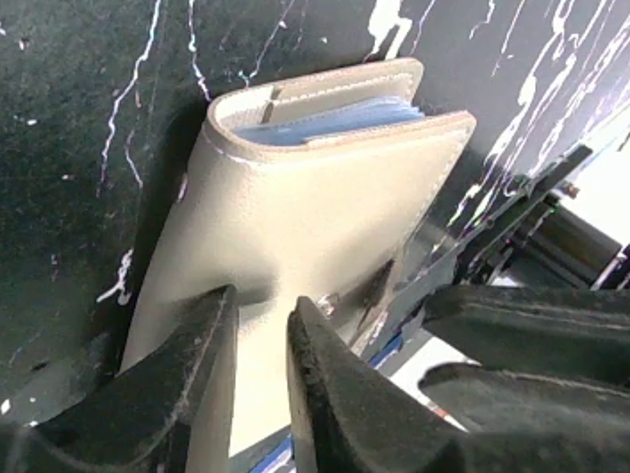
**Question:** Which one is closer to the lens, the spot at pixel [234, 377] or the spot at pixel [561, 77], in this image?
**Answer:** The spot at pixel [234, 377].

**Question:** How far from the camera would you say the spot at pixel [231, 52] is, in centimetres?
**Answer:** 11.6 cm.

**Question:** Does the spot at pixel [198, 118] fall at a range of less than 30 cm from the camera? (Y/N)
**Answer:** Y.

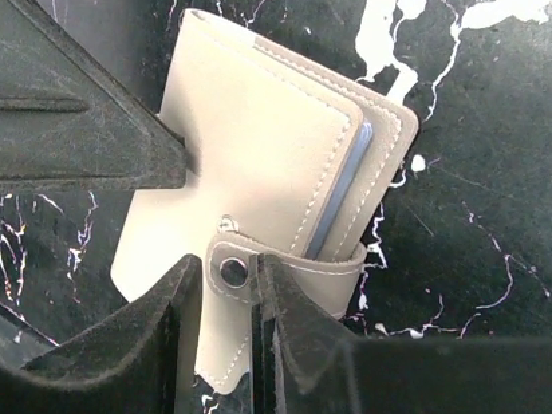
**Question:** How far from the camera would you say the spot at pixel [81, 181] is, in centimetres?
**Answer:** 14.7 cm.

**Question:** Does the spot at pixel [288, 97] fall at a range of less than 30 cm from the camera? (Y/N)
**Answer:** Y.

